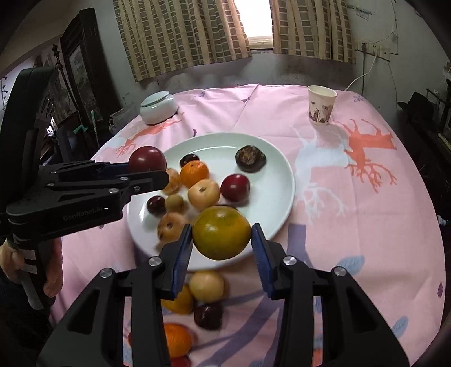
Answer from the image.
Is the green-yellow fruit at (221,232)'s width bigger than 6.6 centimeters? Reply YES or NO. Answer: NO
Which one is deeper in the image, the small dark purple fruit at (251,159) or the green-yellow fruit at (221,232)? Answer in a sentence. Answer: Of the pair the green-yellow fruit at (221,232) and the small dark purple fruit at (251,159), the one farther out is the small dark purple fruit.
